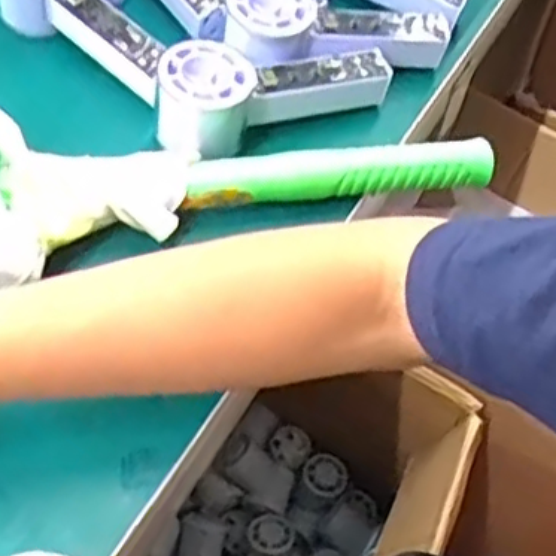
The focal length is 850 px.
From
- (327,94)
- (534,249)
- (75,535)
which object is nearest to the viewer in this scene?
(534,249)

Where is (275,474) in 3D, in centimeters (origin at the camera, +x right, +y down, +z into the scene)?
(-0.3, 25.0, 109.5)

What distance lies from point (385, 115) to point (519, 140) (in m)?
0.538

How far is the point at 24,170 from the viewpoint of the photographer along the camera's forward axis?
1.550 feet

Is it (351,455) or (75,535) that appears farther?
(351,455)

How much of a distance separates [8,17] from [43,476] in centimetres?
32.4

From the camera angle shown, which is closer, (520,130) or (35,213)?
(35,213)

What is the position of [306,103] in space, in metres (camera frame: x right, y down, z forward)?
(0.018, -0.111, 0.539)

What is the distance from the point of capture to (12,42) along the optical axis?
593 millimetres

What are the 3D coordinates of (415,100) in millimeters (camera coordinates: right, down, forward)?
(95, -123, 588)

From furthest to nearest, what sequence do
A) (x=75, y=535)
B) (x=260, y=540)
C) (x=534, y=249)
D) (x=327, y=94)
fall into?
1. (x=260, y=540)
2. (x=327, y=94)
3. (x=75, y=535)
4. (x=534, y=249)

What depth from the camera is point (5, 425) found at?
421 mm

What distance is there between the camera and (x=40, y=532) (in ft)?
1.374

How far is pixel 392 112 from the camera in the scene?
581mm

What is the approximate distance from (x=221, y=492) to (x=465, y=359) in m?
0.784

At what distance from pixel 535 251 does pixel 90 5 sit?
14.40 inches

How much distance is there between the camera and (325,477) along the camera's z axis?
3.564 ft

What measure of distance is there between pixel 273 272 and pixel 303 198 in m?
0.123

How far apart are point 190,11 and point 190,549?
0.708 m

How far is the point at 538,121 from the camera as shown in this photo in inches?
41.02

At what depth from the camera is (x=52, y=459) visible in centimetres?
42.5

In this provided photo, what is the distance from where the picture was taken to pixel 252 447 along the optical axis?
1.096 m

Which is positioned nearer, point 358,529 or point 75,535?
point 75,535
